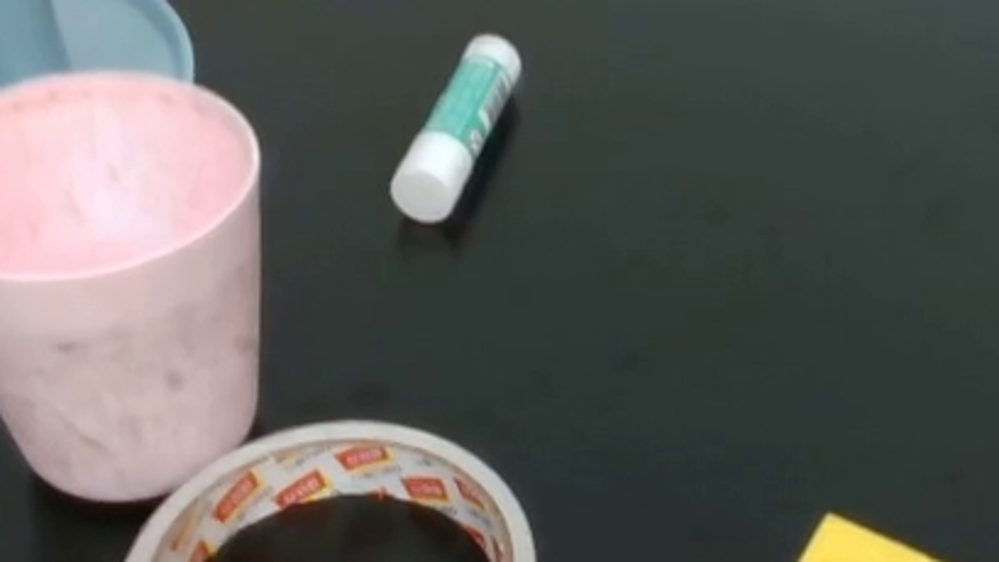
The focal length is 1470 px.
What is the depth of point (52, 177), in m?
0.36
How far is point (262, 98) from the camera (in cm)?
49.2
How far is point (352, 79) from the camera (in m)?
0.50
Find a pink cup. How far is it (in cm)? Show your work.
Pixel: (81, 206)
Endpoints: (83, 74), (83, 494)
Apparent size = 494 - 74 = 420 px
Actual size ~ 10.2 cm
Depth = focal length * actual size / apparent size = 1470 * 10.2 / 420 = 35.7 cm
